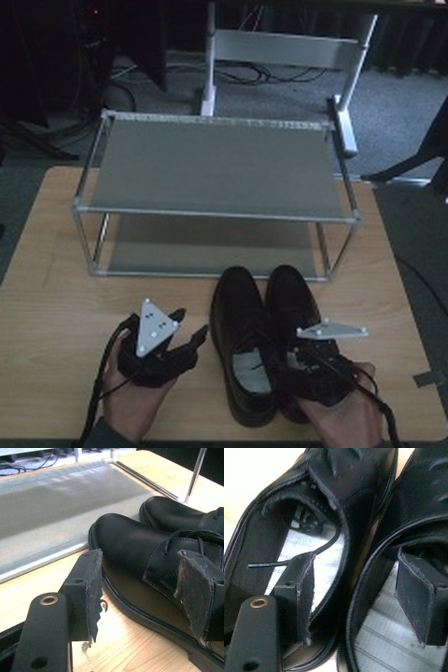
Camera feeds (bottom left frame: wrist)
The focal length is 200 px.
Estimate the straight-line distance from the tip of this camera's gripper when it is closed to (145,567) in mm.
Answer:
87

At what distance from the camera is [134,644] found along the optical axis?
208mm

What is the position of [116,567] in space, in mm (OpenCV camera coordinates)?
(5, 8, 232)

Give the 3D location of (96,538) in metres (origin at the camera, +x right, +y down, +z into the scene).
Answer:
(-0.020, -0.028, 0.274)

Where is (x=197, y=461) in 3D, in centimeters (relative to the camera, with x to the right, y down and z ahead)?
(14.2, -16.4, 32.8)

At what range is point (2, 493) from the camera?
0.41 metres

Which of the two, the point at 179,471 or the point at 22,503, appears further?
the point at 179,471

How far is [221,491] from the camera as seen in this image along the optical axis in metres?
0.45

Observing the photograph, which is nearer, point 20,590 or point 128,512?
point 20,590

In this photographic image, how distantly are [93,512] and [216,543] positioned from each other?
9.42 inches

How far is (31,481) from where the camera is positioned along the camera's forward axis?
17.46 inches

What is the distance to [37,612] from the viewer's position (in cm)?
6.7

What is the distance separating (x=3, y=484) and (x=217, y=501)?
45.0 cm

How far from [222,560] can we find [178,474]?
412 mm

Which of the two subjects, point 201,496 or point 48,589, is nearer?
point 48,589

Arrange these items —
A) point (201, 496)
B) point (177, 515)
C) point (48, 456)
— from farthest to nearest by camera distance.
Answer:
1. point (48, 456)
2. point (201, 496)
3. point (177, 515)

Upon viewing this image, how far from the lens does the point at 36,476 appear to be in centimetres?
45.7

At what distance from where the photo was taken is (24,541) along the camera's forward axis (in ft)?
1.02

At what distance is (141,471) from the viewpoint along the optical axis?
0.51 meters

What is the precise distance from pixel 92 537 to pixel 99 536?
0.061ft

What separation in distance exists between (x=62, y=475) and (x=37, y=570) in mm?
281

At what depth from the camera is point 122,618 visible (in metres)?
0.23

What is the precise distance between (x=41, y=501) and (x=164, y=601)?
309mm

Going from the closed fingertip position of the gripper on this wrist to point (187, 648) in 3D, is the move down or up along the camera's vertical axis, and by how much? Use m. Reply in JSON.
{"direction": "down", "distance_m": 0.077}

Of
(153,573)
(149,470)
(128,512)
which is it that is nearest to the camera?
(153,573)

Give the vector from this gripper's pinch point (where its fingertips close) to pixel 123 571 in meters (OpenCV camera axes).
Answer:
(-0.002, 0.005, 0.109)

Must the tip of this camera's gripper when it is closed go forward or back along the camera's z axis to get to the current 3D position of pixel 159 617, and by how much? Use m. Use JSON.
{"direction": "forward", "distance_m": 0.089}
